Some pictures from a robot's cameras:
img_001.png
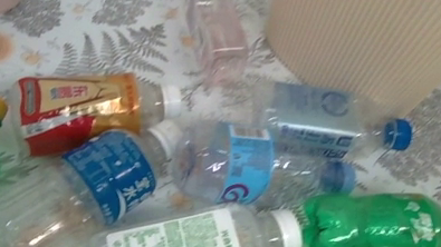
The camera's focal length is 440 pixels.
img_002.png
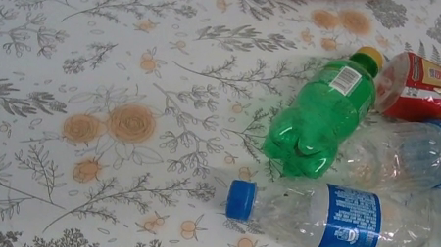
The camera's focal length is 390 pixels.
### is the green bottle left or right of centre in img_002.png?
right

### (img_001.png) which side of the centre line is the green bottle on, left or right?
right

